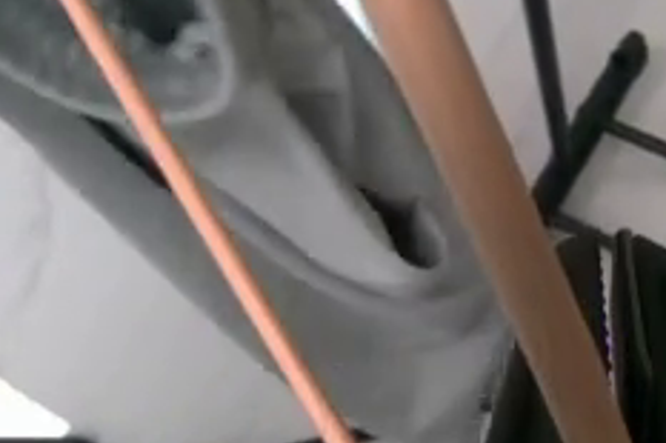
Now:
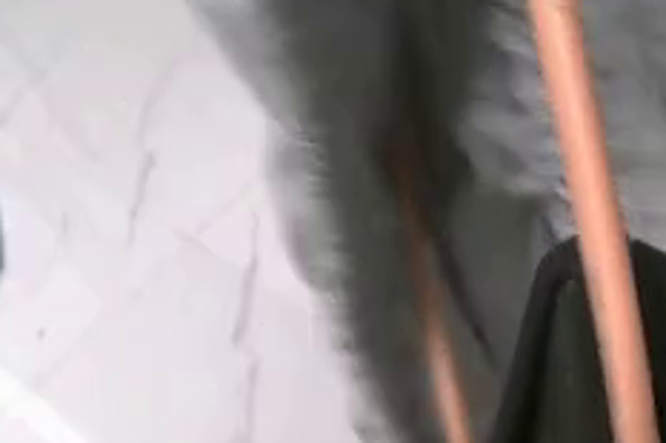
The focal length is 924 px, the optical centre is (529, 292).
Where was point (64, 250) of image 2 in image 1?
out of view
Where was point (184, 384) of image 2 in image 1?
out of view
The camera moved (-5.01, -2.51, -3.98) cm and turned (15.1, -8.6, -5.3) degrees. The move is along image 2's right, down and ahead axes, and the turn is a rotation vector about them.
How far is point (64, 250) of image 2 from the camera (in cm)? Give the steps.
In image 1: out of view, so can't triangulate
Depth: about 164.4 cm
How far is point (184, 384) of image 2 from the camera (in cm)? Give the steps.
In image 1: out of view, so can't triangulate
Depth: about 141.0 cm
